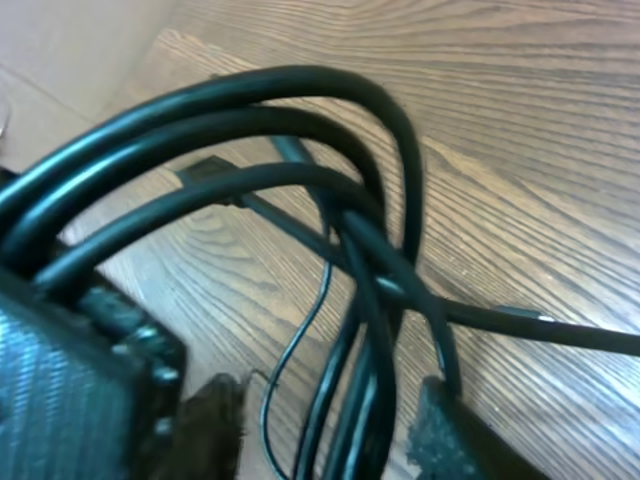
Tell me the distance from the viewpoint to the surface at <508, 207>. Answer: I'd say 10.4 inches.
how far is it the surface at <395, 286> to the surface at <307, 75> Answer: My estimate is 1.9 inches.
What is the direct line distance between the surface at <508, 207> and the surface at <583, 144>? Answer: Around 2.2 inches.
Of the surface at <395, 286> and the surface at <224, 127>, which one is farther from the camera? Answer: It's the surface at <395, 286>.
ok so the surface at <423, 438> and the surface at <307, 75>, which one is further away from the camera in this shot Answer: The surface at <423, 438> is the farther one.
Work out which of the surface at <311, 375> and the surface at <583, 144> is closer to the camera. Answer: It's the surface at <583, 144>.
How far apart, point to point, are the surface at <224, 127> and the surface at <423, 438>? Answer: Roughly 2.8 inches in a straight line.
